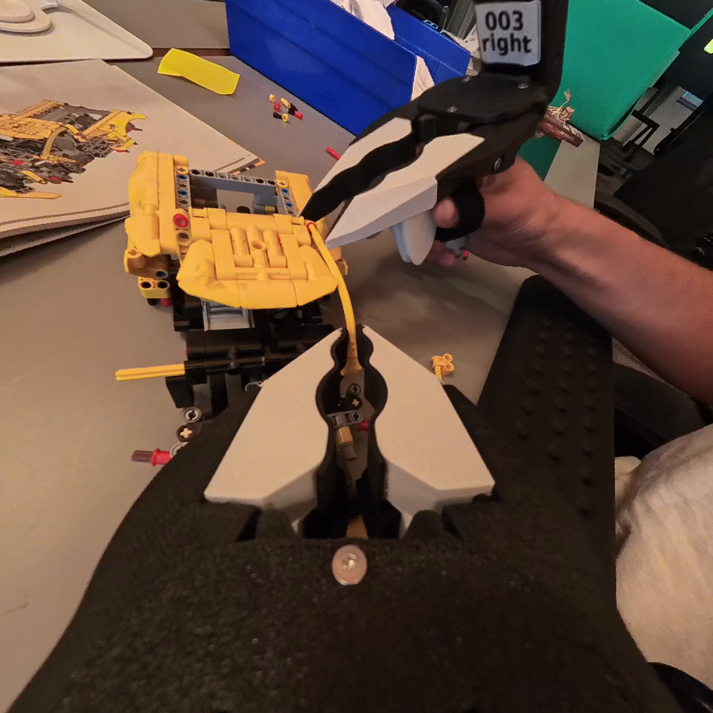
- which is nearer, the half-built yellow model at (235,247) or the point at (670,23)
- The half-built yellow model at (235,247).
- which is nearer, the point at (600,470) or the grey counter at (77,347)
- The grey counter at (77,347).
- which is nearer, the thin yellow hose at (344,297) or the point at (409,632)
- The point at (409,632).
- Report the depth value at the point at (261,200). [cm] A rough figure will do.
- 21 cm.
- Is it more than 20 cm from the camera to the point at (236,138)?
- Yes.
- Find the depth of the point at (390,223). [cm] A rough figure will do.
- 16 cm.
